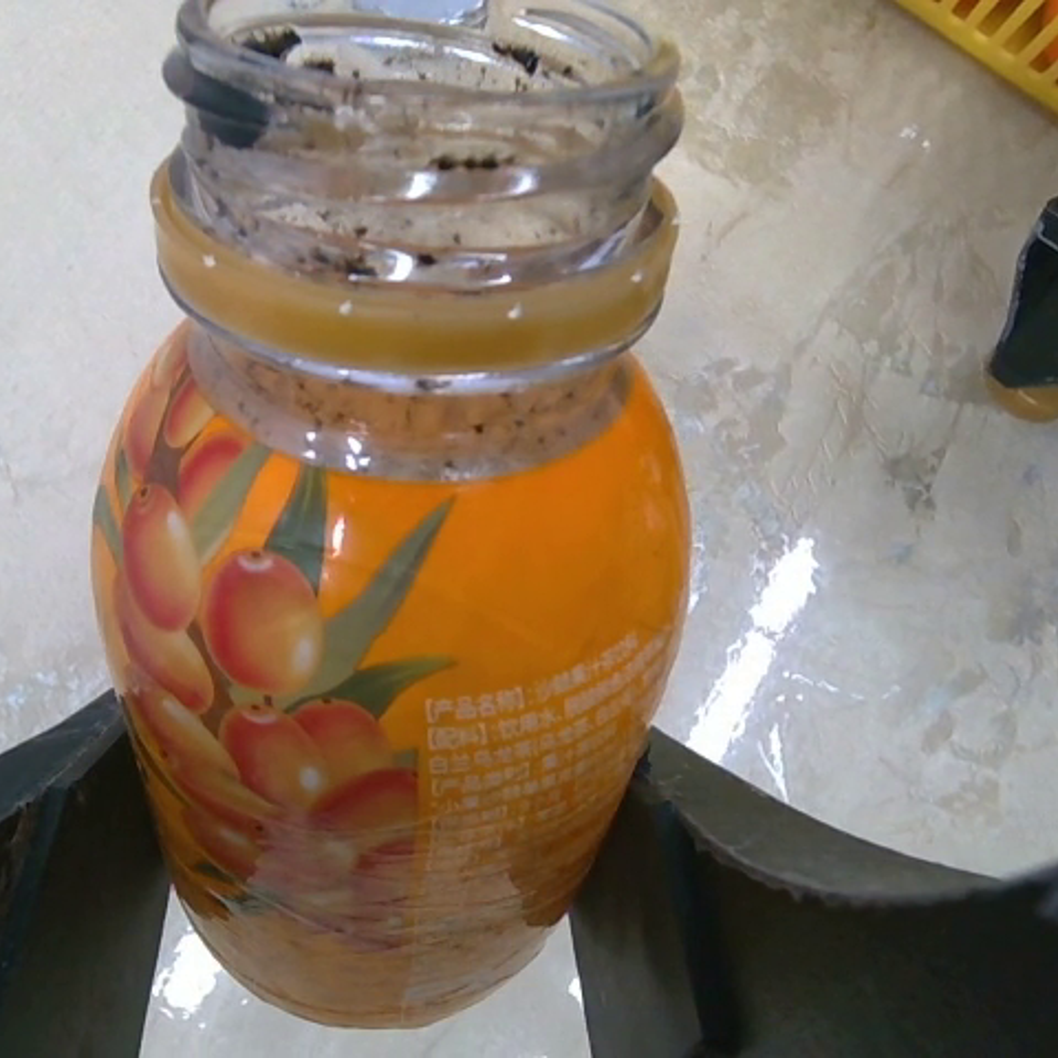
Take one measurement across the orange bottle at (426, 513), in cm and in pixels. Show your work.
True size ≈ 5.5 cm
Endpoints: (95, 513), (686, 513)
Size in pixels = 686 − 95 = 591 px
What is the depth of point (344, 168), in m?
0.056
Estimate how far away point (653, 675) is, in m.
0.083
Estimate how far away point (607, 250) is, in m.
0.062
